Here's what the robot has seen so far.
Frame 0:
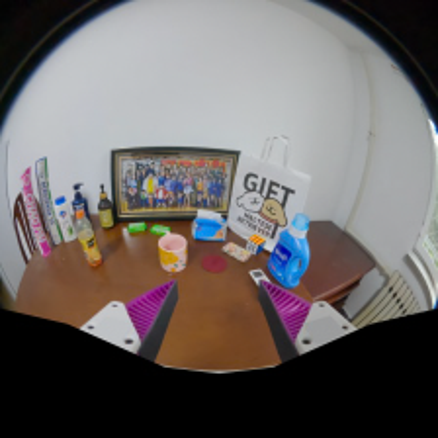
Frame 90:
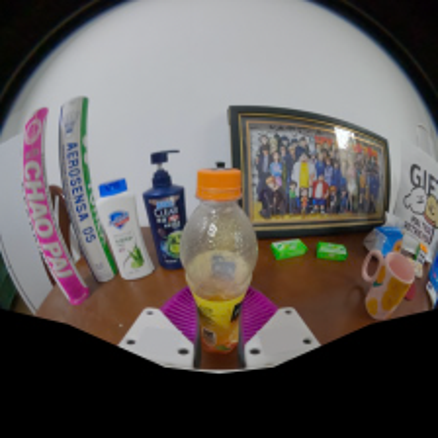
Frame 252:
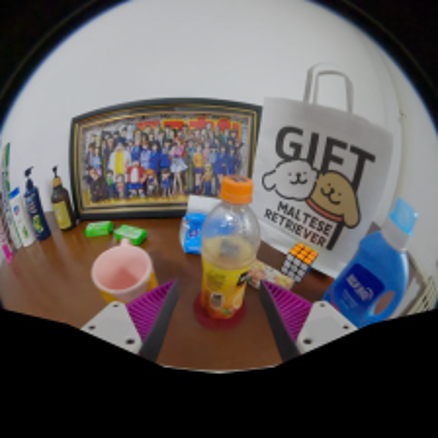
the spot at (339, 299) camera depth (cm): 21.1
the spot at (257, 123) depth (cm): 45.0
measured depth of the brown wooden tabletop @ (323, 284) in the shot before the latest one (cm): 27.4
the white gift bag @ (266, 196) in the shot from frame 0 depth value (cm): 64.2
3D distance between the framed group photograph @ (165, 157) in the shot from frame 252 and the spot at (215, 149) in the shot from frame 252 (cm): 14.8
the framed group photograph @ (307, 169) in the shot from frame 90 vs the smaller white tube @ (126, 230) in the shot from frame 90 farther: framed group photograph
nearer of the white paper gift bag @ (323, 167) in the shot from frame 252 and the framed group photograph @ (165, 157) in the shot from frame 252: white paper gift bag
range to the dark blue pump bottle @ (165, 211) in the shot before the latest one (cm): 29.6
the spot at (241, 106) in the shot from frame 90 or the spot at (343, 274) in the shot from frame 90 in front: spot at (343, 274) in the shot from frame 90
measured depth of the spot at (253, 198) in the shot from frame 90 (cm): 43.5
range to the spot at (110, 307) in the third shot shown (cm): 8.1
